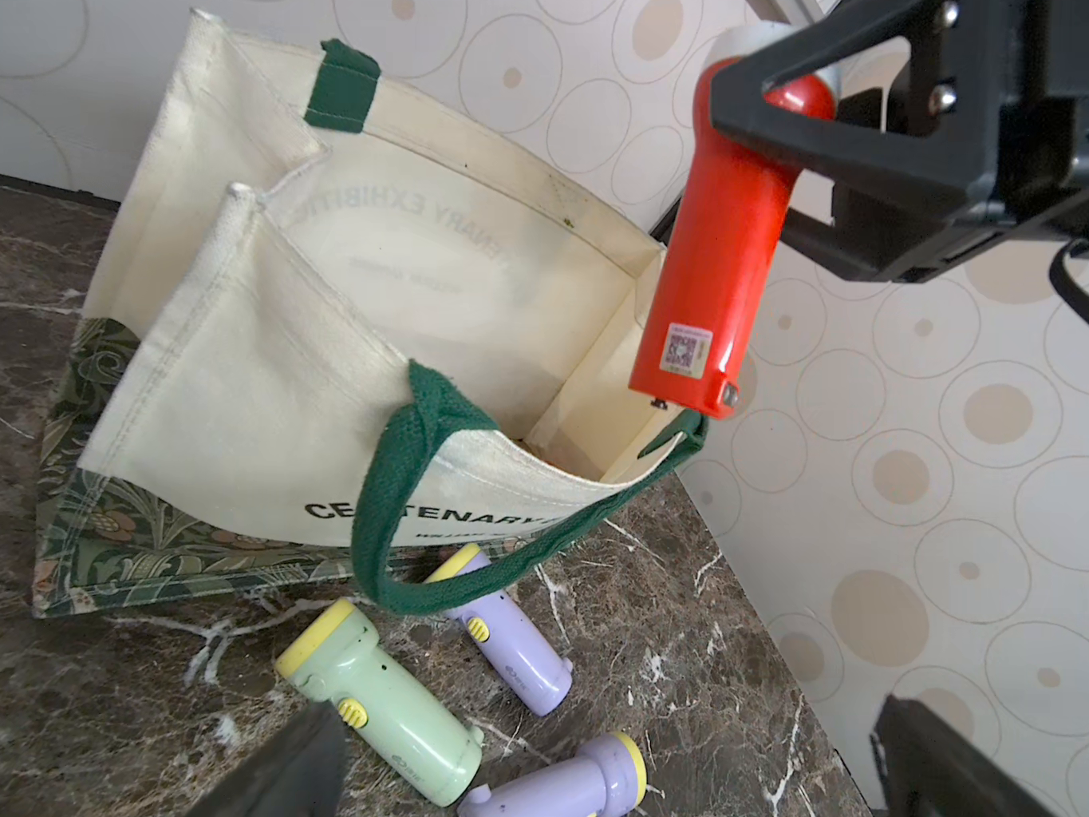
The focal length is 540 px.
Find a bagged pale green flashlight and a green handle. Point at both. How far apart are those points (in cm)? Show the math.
Bagged pale green flashlight: pixel (337, 663), depth ≈ 28.0 cm
Green handle: pixel (437, 414), depth ≈ 17.3 cm
Difference across the image ≈ 14.7 cm
Depth difference = 28.0 - 17.3 = 10.7 cm
Straight-line distance = sqrt(difference across the image^2 + depth difference^2) = sqrt(14.7^2 + 10.7^2) = 18.2 cm
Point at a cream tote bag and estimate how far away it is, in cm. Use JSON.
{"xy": [347, 390], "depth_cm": 18.3}
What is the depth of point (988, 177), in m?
0.139
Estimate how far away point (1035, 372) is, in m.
0.533
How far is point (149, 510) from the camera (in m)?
0.236
